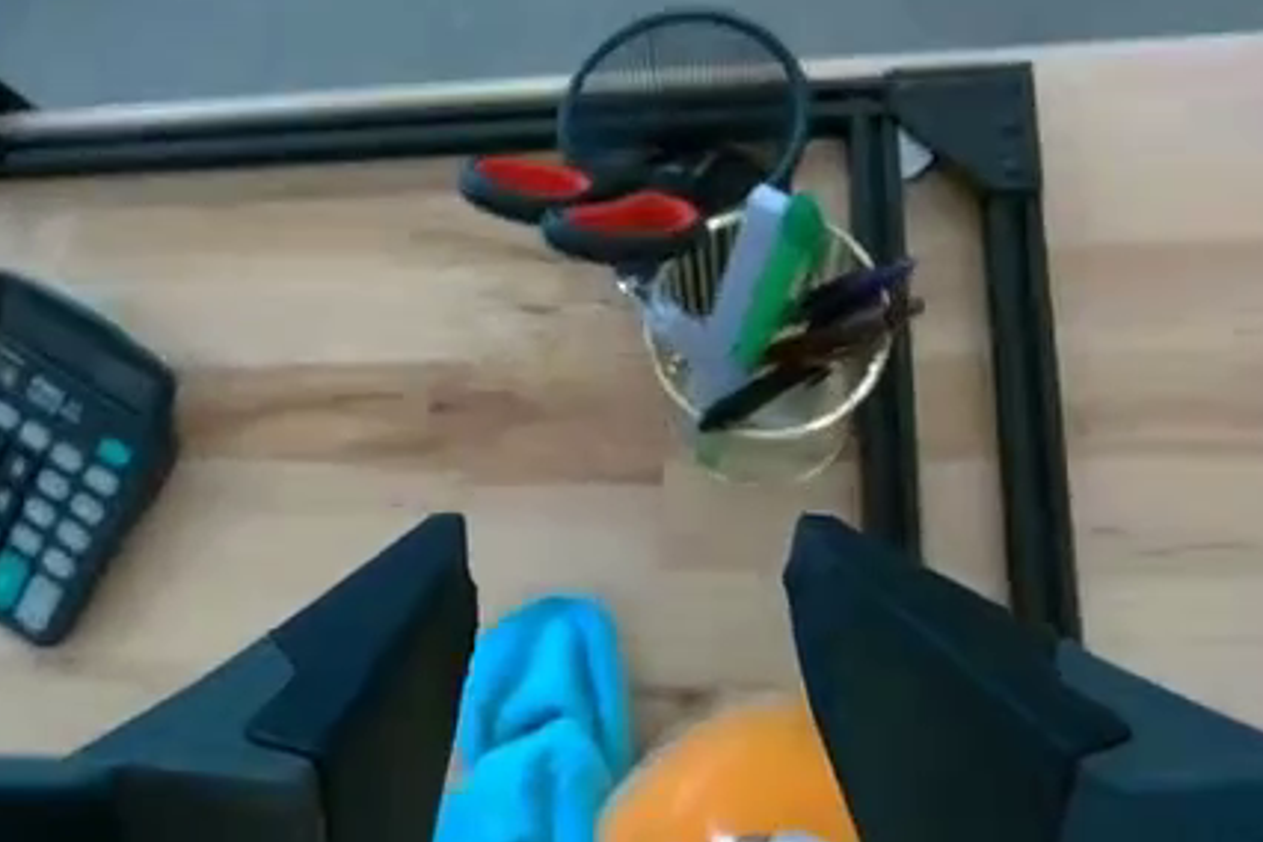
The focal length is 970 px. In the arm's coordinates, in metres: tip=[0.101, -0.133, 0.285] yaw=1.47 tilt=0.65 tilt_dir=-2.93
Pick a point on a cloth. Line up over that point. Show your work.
Cloth: pixel (547, 733)
Spot straight below the gripper: (762, 631)
Offset right in the picture ~ -0.076 m
Offset up in the picture ~ -0.037 m
Picture right, in the arm's axes = (cos(yaw), sin(yaw)) = (cos(1.47), sin(1.47)) = (0.101, 0.995)
Picture up, in the arm's axes = (-sin(yaw), cos(yaw)) = (-0.995, 0.101)
Move = offset right * picture right + offset up * picture up = -0.076 * (0.101, 0.995) + (-0.037) * (-0.995, 0.101) = (0.029, -0.079) m
Goal = tip + move = (0.101, -0.133) + (0.029, -0.079) = (0.130, -0.212) m
Distance to move = sqrt(0.029**2 + (-0.079)**2) = 0.084 m
Lined up already (within 0.02 m)? 0.084 >= 0.02, so no
